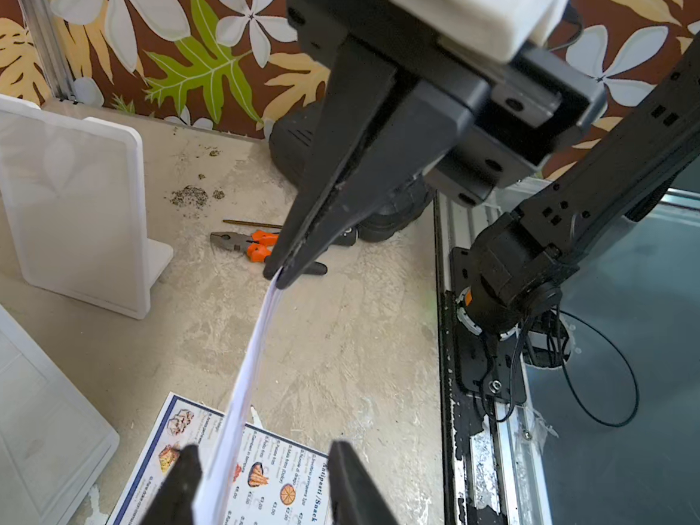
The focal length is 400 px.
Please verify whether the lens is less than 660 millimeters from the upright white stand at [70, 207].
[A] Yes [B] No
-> [A] Yes
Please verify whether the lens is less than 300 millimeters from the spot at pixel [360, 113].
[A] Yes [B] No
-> [A] Yes
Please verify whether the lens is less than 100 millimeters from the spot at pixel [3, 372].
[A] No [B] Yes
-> [A] No
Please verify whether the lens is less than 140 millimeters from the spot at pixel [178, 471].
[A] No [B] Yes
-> [B] Yes
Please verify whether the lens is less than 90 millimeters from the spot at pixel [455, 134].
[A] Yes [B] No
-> [B] No
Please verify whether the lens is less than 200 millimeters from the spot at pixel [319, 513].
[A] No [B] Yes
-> [A] No
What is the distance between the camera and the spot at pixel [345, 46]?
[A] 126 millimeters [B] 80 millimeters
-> [A] 126 millimeters
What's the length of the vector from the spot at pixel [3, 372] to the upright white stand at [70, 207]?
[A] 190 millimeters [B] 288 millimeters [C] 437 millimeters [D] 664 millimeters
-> [A] 190 millimeters
